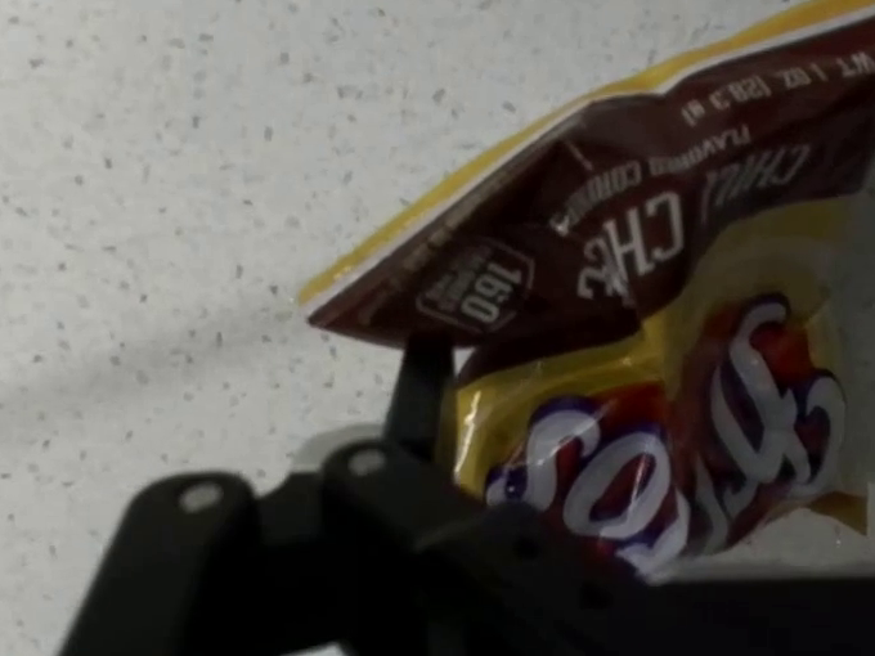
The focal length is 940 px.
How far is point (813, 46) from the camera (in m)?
0.161
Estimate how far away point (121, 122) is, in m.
0.215
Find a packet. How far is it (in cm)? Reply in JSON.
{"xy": [610, 259], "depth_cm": 15.5}
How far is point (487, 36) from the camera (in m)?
0.205
